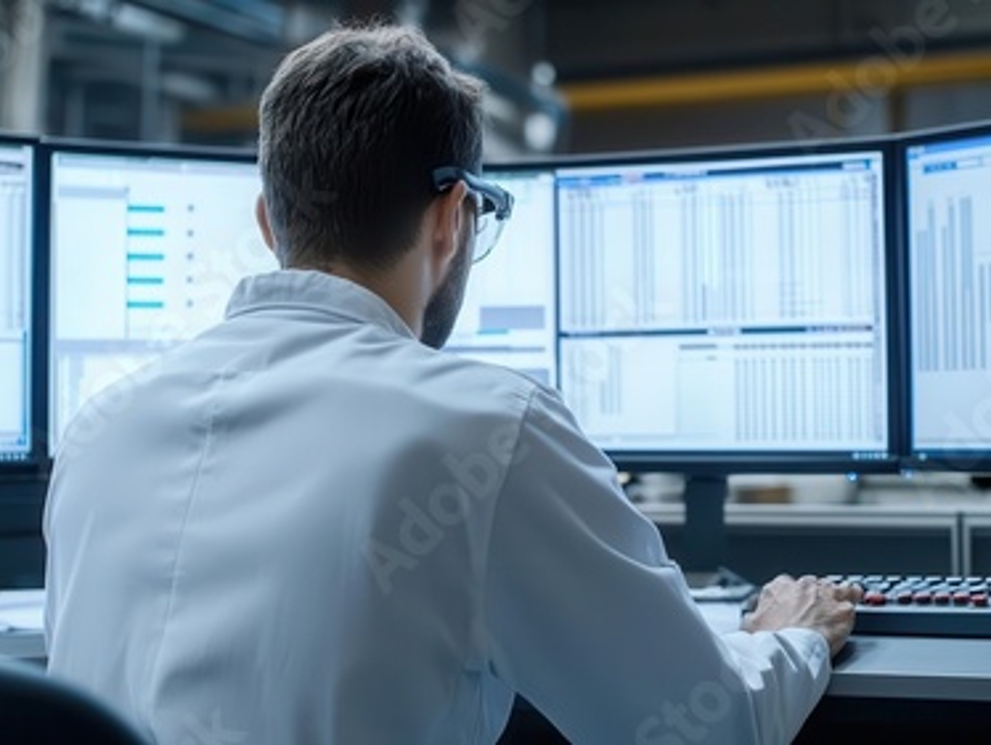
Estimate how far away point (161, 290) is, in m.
1.523
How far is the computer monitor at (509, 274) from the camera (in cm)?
157.1
